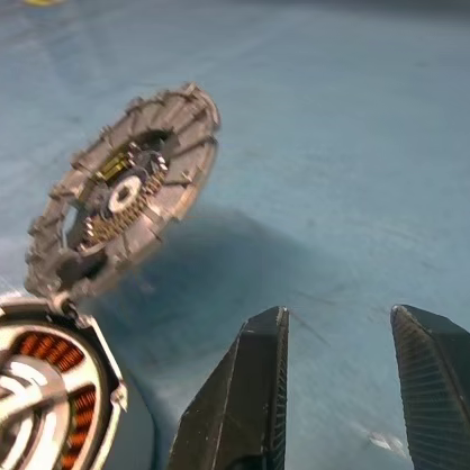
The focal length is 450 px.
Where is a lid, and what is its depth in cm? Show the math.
Location: (138, 179)
Opposite edges: (38, 295), (205, 93)
Apparent size = √((205 - 38)² + (295 - 93)²) = 262 px
True size ≈ 9.4 cm
Depth = focal length × true size / apparent size = 450 × 9.4 / 262 = 16.1 cm
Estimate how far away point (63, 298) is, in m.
0.14
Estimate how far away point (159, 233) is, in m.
0.14
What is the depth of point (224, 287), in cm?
19.2
